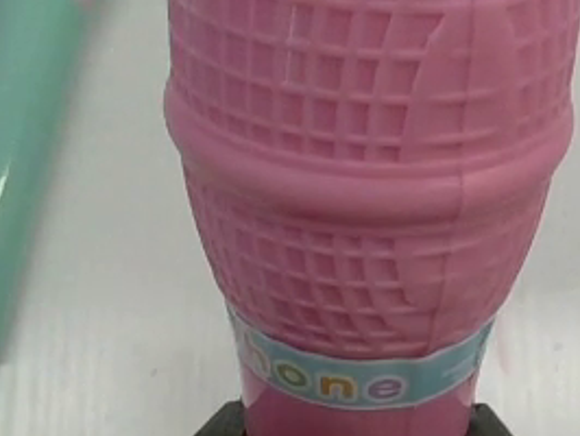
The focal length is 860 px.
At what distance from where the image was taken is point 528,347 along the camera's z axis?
0.366 meters

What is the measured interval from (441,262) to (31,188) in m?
0.258

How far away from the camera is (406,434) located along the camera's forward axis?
0.110m

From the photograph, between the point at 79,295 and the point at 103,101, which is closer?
the point at 79,295

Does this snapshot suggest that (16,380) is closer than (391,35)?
No

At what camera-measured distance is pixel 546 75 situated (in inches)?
3.40

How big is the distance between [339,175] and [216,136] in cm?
1.3

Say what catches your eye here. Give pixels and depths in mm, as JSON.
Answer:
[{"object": "mint green microphone", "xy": [1, 155], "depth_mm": 317}, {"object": "pink microphone", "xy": [376, 112], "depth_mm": 82}]

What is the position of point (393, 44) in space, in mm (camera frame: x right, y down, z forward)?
(10, -16, 79)

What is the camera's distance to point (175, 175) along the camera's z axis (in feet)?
1.177

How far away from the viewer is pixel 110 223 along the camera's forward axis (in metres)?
0.347

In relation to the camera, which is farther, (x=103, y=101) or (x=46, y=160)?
(x=103, y=101)

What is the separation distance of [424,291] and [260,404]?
0.033 metres

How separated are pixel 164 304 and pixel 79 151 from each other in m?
0.069

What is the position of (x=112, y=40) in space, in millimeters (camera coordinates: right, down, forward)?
(-71, -71, 371)

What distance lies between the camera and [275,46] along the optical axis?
0.082 meters

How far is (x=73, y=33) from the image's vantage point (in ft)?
1.126

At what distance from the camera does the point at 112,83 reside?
0.365 meters
